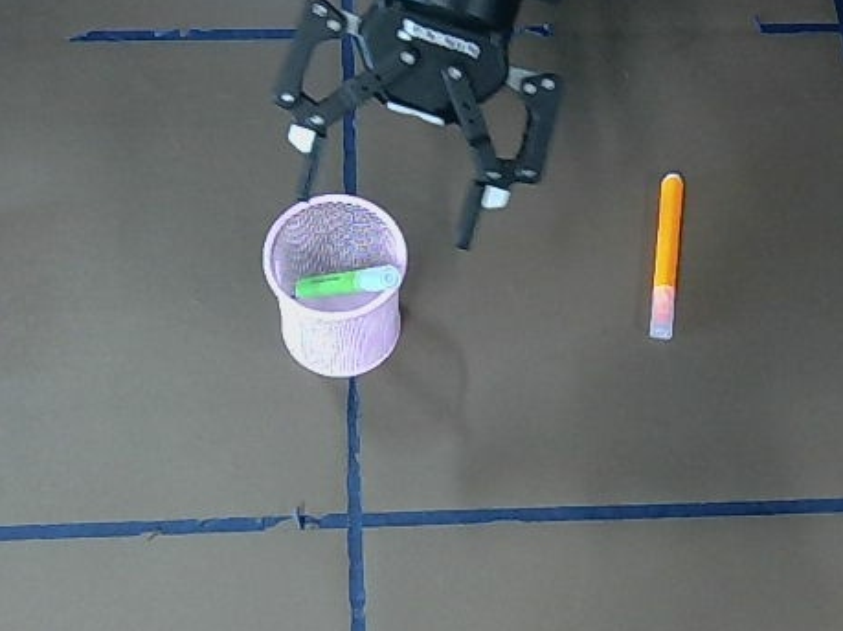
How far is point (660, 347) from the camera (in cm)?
89.5
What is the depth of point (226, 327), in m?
0.885
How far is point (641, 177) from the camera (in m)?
0.958
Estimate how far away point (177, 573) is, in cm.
81.5
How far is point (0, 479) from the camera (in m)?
0.837
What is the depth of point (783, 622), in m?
0.816
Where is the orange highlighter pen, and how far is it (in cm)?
(665, 272), 91.4 cm
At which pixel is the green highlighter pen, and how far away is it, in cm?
(331, 285), 85.5 cm
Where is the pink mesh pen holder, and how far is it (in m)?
(337, 279), 0.847 m
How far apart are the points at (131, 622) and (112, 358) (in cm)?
18.7
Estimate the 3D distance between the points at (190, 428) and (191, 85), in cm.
28.4
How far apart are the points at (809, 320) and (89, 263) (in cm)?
51.8
